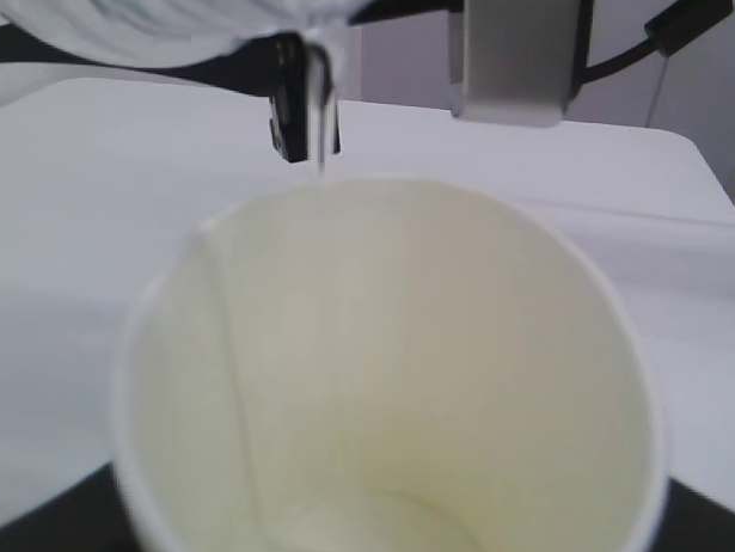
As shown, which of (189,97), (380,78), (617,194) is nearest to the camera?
(617,194)

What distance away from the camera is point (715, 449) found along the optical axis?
0.215 metres

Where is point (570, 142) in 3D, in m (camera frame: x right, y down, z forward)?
(0.157, -0.103, 0.456)

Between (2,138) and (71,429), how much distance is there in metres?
0.323

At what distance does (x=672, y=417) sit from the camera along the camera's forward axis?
0.748 ft

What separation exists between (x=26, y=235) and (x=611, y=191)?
355 millimetres

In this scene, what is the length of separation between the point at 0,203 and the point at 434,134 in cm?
30.5

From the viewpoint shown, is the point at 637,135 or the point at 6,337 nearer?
the point at 6,337

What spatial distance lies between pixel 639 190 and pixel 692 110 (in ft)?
5.284

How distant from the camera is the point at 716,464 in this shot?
0.211 m

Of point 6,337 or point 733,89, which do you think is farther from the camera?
point 733,89

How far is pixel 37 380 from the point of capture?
9.37 inches

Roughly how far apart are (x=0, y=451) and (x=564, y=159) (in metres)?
0.380

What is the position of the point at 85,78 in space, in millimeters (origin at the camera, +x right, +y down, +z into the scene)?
(-277, -194, 574)

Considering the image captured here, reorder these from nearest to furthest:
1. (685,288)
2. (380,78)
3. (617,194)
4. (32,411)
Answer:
(32,411)
(685,288)
(617,194)
(380,78)

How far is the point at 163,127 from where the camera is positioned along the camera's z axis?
46.8cm

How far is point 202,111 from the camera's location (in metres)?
0.498

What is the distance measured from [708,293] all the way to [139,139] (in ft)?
1.282

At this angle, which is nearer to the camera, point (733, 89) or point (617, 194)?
point (617, 194)

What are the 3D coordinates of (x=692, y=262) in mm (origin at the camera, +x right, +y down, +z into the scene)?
(174, -8, 318)

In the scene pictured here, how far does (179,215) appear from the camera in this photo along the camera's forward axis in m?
0.351

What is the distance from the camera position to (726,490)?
0.661 ft

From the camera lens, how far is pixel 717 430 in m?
0.223
